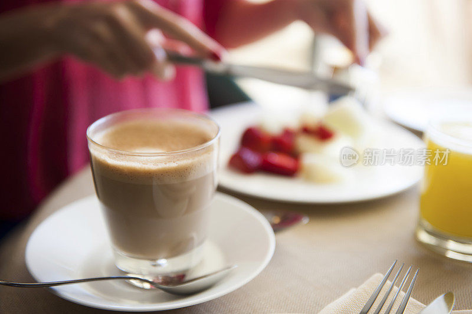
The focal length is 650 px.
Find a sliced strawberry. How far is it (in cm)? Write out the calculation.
Location: (279, 164)
Edge pixels: (262, 160), (298, 167)
Size in pixels = √((298 - 262)² + (167 - 160)²) = 37 px
True size ≈ 3.2 cm
Depth = focal length · true size / size in pixels = 650 · 3.2 / 37 = 56.2 cm
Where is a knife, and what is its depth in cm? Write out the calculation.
Location: (265, 75)
Edge pixels: (167, 57), (353, 89)
Size in pixels = √((353 - 167)² + (89 - 57)²) = 189 px
True size ≈ 16.7 cm
Depth = focal length · true size / size in pixels = 650 · 16.7 / 189 = 57.4 cm
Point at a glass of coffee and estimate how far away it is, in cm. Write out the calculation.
Location: (155, 186)
Edge pixels: (151, 109), (160, 274)
Size in pixels = √((160 - 151)² + (274 - 109)²) = 165 px
True size ≈ 11.1 cm
Depth = focal length · true size / size in pixels = 650 · 11.1 / 165 = 43.7 cm
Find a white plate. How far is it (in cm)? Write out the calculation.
Location: (93, 255)
Edge pixels: (26, 262), (274, 248)
Size in pixels = √((274 - 26)² + (262 - 248)²) = 248 px
True size ≈ 16.9 cm
Depth = focal length · true size / size in pixels = 650 · 16.9 / 248 = 44.3 cm
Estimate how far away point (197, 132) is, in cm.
47.2
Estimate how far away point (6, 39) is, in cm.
60.8
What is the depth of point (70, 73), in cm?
67.2
